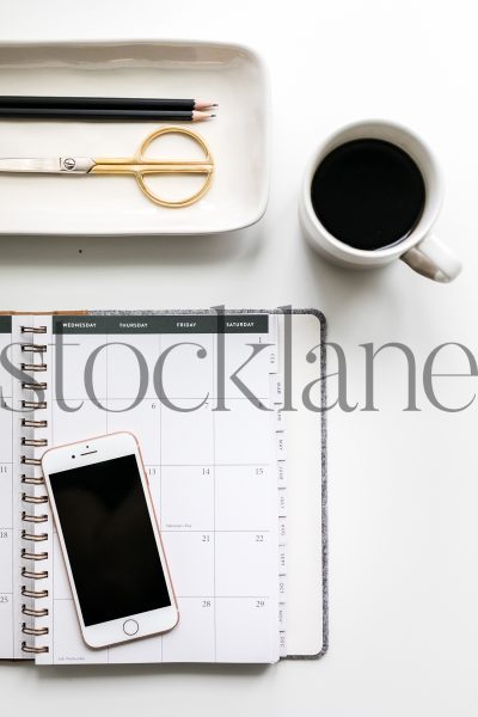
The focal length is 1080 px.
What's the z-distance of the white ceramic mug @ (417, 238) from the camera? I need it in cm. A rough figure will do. 67 cm.
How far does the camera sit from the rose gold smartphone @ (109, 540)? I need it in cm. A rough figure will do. 73 cm.
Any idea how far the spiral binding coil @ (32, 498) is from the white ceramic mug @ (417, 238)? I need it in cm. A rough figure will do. 31 cm.
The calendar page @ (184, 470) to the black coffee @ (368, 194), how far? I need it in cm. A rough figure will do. 22 cm.
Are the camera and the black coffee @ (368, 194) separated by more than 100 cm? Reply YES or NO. NO.
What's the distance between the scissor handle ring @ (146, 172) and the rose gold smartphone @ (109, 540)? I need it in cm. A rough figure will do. 25 cm.
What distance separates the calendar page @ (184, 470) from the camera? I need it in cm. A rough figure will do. 73 cm.
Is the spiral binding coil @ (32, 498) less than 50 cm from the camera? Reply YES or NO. NO.
